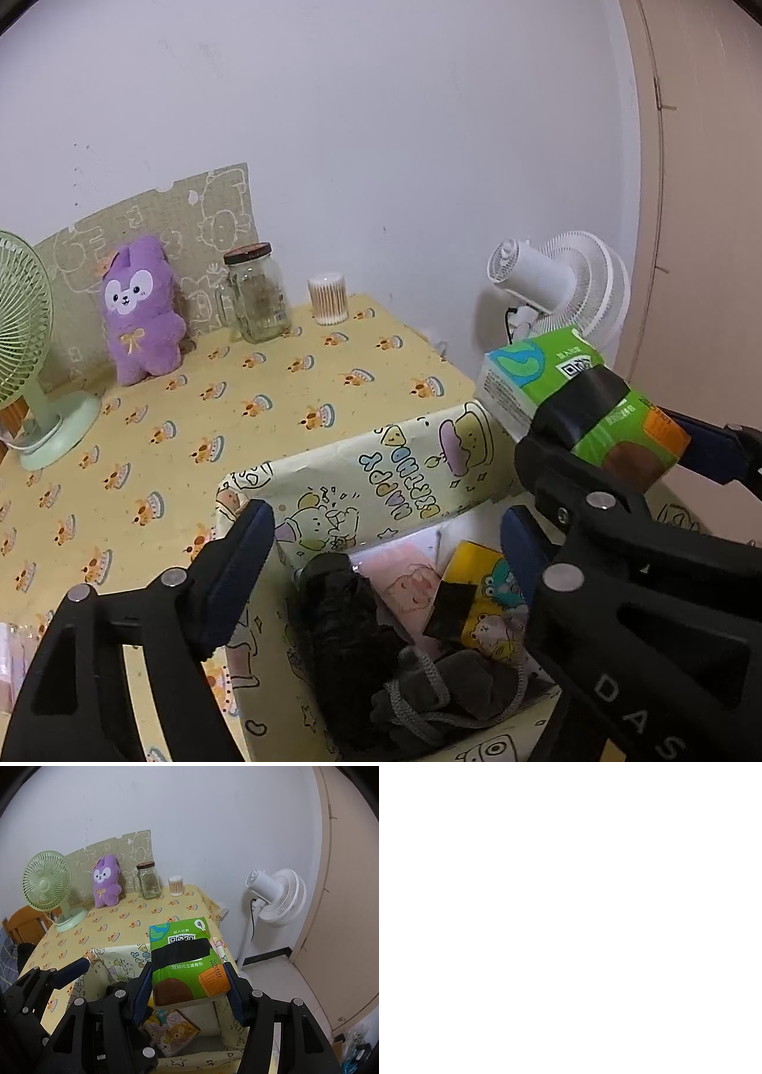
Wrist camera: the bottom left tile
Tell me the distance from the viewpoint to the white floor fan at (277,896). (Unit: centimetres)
52.8 centimetres.
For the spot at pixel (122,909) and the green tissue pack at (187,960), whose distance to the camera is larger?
The spot at pixel (122,909).
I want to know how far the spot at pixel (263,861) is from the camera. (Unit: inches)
24.7 inches.
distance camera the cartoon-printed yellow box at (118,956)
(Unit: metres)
0.192 metres.
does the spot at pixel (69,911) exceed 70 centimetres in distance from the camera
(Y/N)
N.
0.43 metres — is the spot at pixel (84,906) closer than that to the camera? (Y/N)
N.
